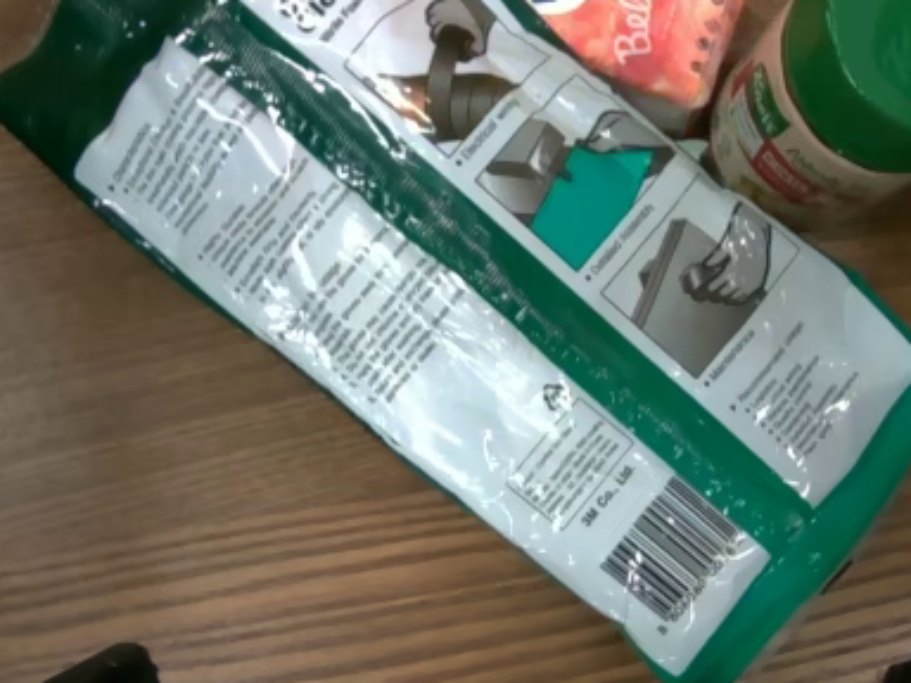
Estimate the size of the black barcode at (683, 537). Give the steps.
Physical span ≈ 3.6 cm
Endpoints: (635, 597), (710, 505)
Span in the image = √((710 - 635)² + (597 - 505)²) = 119 px
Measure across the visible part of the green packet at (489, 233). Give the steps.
Physical span ≈ 11.9 cm
Endpoints: (346, 406), (608, 93)
Span in the image = √((608 - 346)² + (406 - 93)²) = 408 px
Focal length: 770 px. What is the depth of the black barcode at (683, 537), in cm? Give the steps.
Distance = focal length × physical span / span in the image = 770 × 3.6 / 119 = 23.3 cm
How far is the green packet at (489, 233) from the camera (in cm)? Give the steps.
Distance = focal length × physical span / span in the image = 770 × 11.9 / 408 = 22.5 cm
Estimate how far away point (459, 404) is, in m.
0.223
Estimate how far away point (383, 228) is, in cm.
21.6
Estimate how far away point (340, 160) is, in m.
0.214
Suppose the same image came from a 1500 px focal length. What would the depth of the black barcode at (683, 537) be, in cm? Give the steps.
Distance = focal length × physical span / span in the image = 1500 × 3.6 / 119 = 45.4 cm
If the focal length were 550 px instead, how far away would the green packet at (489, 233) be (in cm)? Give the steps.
Distance = focal length × physical span / span in the image = 550 × 11.9 / 408 = 16.0 cm
